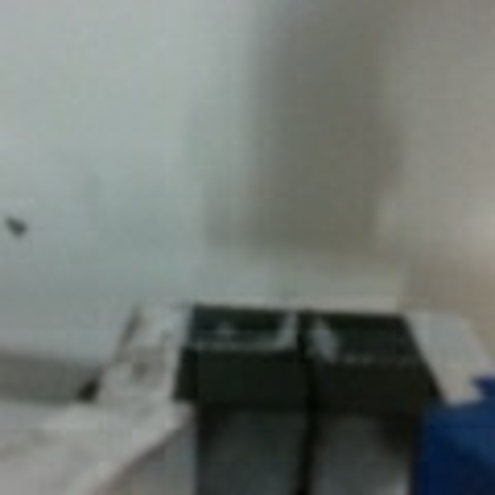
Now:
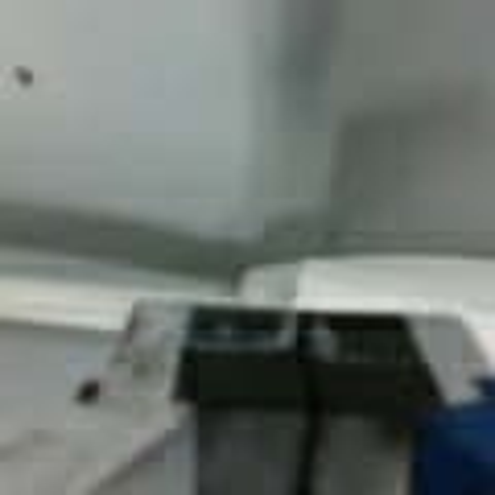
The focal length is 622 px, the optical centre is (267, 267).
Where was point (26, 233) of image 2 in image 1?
[18, 375]
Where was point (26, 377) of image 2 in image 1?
out of view
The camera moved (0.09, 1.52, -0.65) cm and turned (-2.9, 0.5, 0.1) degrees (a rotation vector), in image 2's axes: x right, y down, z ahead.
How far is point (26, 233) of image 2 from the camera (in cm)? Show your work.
In image 1: (18, 375)
Lens distortion: small
Without the rotation = (18, 375) rotated by (2.9, -0.5, -0.1) degrees = (14, 344)
Disparity in y = 344 - 233 = 111 px
Pixels from centre = 344 - 267 = 77 px
Depth = (focal length × move down - pixels from centre × move ahead) / disparity = (622 × 1.52 - 77 × (-0.65)) / 111 = (945.44 - (-50.05)) / 111 = 995.49 / 111 = 9.0 cm
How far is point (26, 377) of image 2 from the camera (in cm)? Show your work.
In image 1: out of view, so can't triangulate
Depth by eye ≈ 10.5 cm
